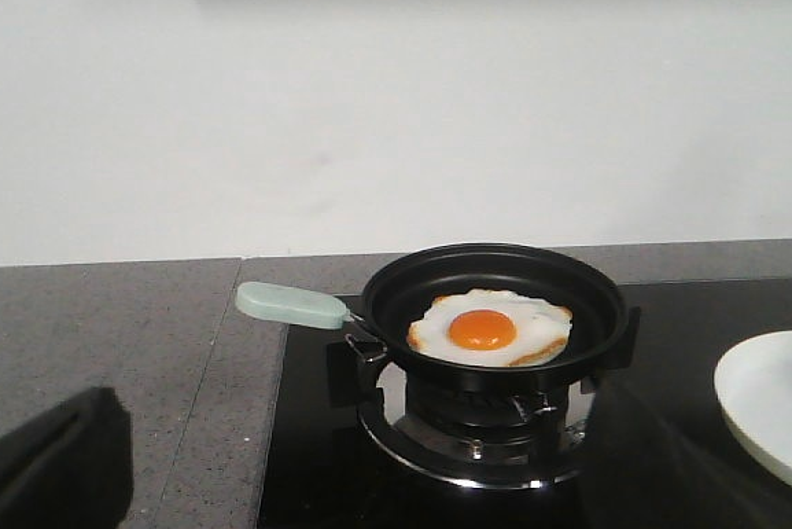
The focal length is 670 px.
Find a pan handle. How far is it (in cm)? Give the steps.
Pixel: (264, 301)
Endpoints: (236, 296), (352, 315)
Apparent size = √((352 − 236)² + (315 − 296)²) = 118 px
Physical size ≈ 6.8 cm
Distance from the camera = focal length × physical size ÷ apparent size = 670 × 6.8 ÷ 118 = 38.6 cm
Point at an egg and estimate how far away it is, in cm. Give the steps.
Pixel: (481, 326)
Endpoints: (413, 323), (569, 332)
Apparent size = √((569 − 413)² + (332 − 323)²) = 156 px
Physical size ≈ 9.8 cm
Distance from the camera = focal length × physical size ÷ apparent size = 670 × 9.8 ÷ 156 = 42.1 cm
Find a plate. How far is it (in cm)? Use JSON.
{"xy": [765, 377], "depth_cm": 48.1}
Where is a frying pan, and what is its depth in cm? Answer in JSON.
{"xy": [398, 294], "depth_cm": 47.7}
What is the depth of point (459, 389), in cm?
37.8
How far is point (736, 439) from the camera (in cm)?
43.5
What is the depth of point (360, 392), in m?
0.452
